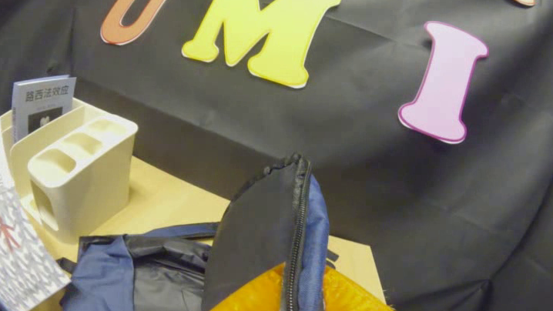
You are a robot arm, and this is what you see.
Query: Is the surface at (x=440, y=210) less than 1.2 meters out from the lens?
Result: Yep
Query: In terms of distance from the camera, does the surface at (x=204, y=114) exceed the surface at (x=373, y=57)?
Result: Yep
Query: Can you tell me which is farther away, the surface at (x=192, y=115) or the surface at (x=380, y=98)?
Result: The surface at (x=192, y=115)
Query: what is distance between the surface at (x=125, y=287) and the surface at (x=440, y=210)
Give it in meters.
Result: 0.667 meters
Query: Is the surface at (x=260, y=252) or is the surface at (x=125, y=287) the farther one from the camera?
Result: The surface at (x=125, y=287)
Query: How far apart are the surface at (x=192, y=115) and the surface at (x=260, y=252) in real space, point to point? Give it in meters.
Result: 0.557 meters
